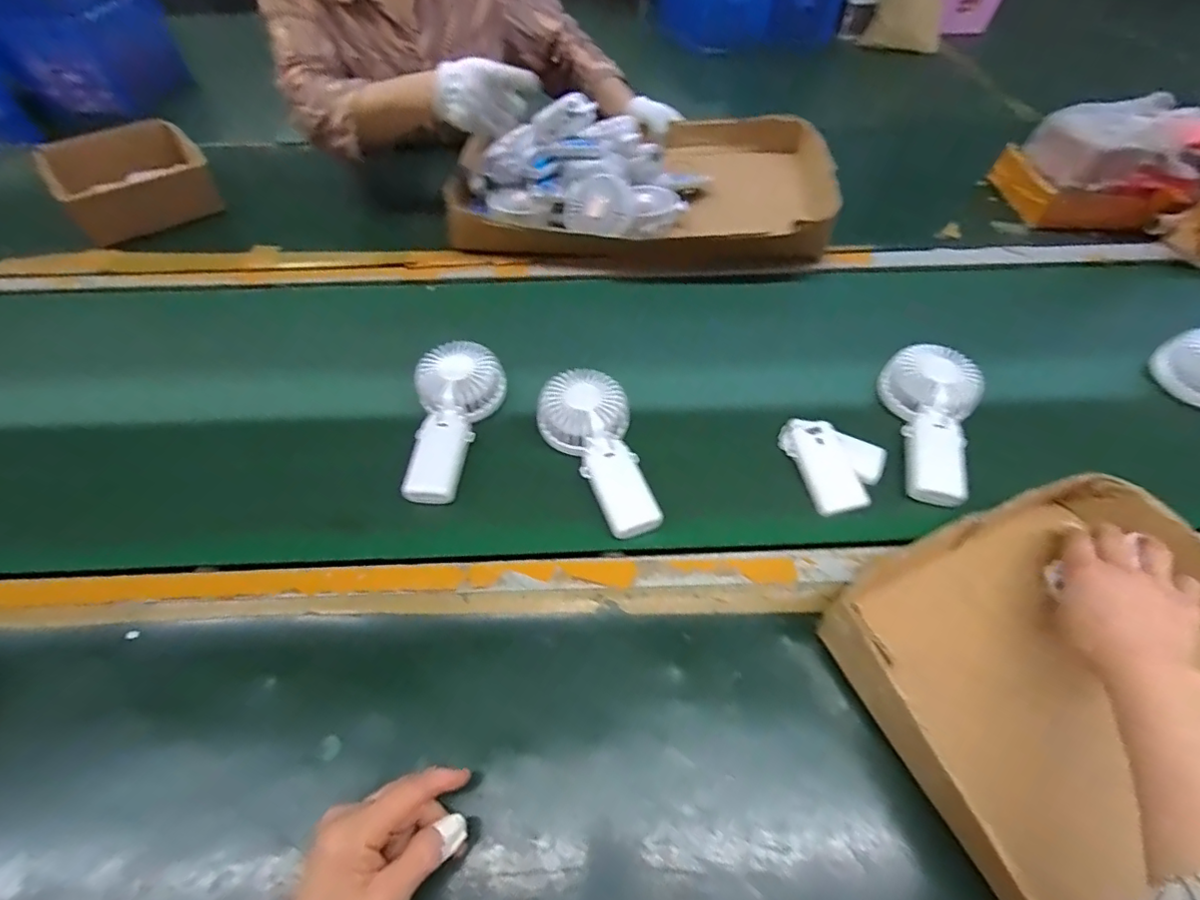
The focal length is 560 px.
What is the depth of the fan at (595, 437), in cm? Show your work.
Opposite edges: (570, 369), (620, 539)
True size ≈ 16.5 cm
Size in pixels = √((620 - 570)² + (539 - 369)²) = 177 px
Distance from the camera = focal length × true size / size in pixels = 560 × 16.5 / 177 = 52.2 cm
